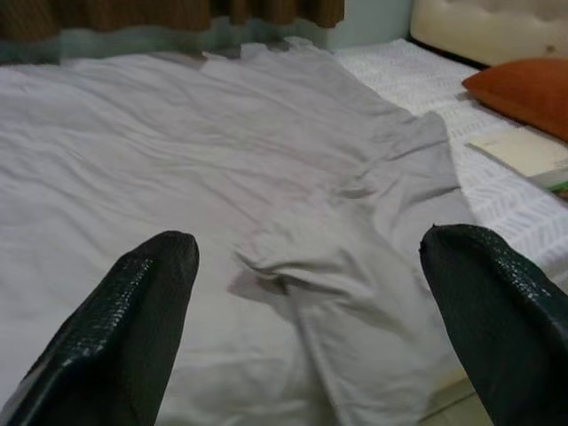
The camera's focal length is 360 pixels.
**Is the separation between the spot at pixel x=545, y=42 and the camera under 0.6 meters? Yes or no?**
No

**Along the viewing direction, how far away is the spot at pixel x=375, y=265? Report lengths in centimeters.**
38.6 centimeters

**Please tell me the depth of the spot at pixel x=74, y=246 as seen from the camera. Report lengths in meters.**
0.451 meters

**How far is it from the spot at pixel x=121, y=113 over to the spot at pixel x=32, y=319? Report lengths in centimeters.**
49.7 centimeters

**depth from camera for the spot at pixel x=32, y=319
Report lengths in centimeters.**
36.8 centimeters

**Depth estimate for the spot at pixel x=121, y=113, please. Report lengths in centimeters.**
74.1 centimeters

